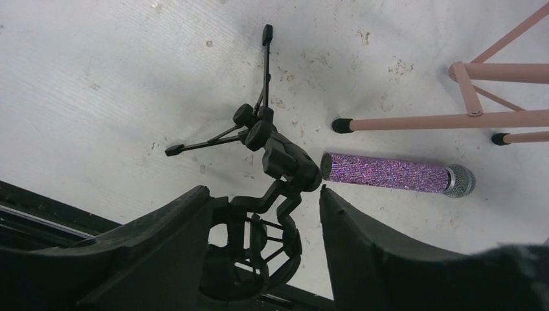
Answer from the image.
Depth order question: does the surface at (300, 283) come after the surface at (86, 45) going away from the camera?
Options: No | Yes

Yes

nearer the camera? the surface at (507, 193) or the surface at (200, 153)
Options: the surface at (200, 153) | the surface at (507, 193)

the surface at (200, 153)

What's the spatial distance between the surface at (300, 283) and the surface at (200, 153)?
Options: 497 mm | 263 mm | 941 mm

263 mm

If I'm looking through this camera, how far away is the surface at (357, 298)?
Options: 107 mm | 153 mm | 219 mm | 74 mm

74 mm

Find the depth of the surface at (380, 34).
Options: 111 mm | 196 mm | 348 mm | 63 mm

348 mm

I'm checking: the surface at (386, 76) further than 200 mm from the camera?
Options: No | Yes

Yes

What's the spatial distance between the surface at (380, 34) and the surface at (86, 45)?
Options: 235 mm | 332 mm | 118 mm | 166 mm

332 mm

